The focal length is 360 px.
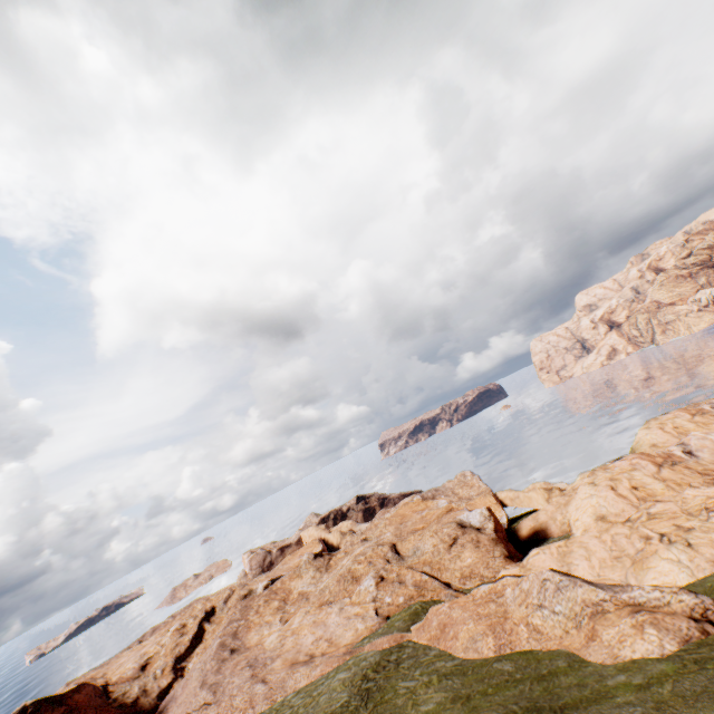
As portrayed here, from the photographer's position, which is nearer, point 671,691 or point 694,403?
point 671,691

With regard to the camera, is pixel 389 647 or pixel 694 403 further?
pixel 694 403

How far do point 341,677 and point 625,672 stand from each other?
16937mm

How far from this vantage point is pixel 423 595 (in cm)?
3338

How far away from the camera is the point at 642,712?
10.6 metres

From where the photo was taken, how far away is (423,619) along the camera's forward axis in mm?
26000

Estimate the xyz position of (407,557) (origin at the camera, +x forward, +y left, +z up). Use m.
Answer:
(42.56, -6.05, -23.87)

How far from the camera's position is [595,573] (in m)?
22.6

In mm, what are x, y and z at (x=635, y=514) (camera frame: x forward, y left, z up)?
(24016, -18725, -10619)

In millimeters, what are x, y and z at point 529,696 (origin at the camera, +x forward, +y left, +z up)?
(13672, -6601, -13010)

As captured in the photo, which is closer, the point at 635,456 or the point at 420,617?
the point at 420,617

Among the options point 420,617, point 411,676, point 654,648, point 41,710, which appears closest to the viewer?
point 654,648

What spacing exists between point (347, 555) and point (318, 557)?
5.00m

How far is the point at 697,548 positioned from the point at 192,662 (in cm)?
6100

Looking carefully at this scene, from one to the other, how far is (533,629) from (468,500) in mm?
51862

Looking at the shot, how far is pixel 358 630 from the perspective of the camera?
1240 inches

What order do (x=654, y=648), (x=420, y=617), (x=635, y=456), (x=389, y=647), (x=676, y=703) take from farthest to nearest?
(x=635, y=456), (x=420, y=617), (x=389, y=647), (x=654, y=648), (x=676, y=703)

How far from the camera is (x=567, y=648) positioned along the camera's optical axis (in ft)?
54.6

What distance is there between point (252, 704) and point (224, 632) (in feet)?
73.0

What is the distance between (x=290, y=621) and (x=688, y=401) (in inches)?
3605

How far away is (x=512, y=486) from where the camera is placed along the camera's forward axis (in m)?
79.9

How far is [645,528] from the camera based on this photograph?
22625 mm

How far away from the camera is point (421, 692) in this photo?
57.6 ft
